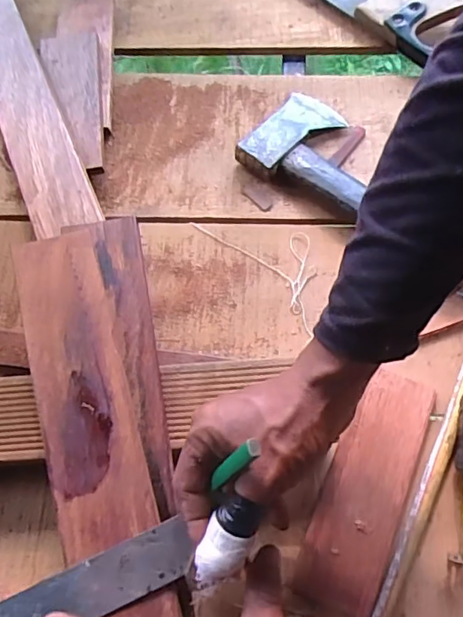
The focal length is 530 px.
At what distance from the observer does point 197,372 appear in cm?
42.7

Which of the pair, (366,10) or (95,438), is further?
(366,10)

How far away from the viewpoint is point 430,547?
0.42m

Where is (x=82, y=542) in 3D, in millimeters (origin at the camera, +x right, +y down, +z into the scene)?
(-99, 156, 363)

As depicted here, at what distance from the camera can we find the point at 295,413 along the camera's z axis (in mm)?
308

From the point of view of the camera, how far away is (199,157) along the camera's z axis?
0.57 m

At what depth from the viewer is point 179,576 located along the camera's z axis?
352 millimetres

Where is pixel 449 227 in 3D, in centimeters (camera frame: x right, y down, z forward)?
(11.0, -4.1, 26.1)

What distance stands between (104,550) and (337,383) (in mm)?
194

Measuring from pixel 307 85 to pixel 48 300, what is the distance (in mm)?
380

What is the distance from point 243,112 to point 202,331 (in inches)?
10.30

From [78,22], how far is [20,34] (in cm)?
7.2

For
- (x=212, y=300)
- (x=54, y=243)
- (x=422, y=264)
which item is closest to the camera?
(x=422, y=264)

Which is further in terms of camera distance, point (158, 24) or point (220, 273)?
point (158, 24)

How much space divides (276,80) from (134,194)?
0.708 feet

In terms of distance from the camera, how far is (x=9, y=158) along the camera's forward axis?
55.9 centimetres

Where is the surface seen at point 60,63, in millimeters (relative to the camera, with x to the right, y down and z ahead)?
(-189, -273, 597)

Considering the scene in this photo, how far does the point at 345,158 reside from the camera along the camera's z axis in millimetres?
556

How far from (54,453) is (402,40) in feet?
1.84

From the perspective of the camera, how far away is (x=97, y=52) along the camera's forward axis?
0.60 m

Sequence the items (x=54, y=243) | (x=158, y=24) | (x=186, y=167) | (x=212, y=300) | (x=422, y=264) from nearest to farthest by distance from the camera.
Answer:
(x=422, y=264) < (x=54, y=243) < (x=212, y=300) < (x=186, y=167) < (x=158, y=24)

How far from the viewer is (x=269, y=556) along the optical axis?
1.151 ft
